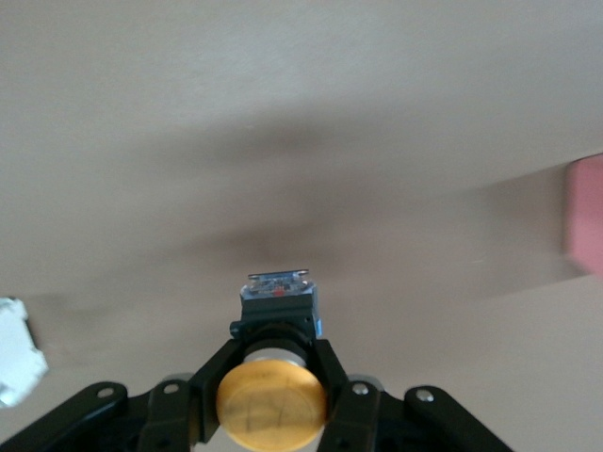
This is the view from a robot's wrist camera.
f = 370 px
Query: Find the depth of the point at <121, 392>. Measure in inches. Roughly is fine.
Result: 4
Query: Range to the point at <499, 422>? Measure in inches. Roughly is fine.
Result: 16
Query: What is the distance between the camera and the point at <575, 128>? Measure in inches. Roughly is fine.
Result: 12
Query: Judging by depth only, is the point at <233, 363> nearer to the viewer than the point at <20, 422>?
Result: yes
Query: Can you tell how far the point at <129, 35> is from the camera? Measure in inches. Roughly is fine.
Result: 10
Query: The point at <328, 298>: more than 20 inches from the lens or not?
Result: no
